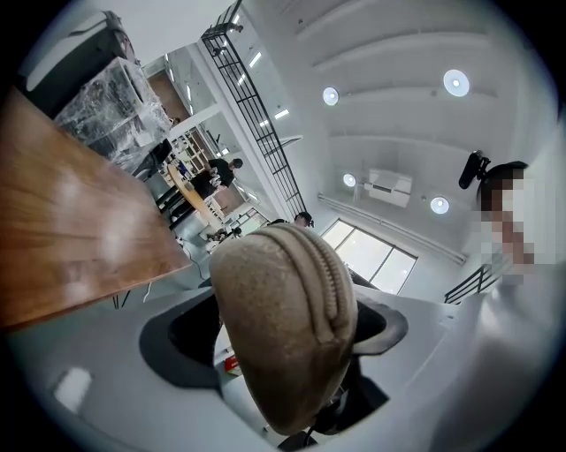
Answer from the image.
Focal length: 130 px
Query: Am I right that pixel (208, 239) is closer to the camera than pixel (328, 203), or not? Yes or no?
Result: Yes.
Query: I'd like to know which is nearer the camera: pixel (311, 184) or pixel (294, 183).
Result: Pretty sure it's pixel (294, 183).
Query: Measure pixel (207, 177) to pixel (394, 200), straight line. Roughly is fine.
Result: I get 17 ft.
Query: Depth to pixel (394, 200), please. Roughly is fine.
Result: Looks like 12 ft.
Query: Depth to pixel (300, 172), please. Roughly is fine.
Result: Looks like 17 ft.
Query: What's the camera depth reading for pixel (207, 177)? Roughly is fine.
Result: About 7 ft from the camera.
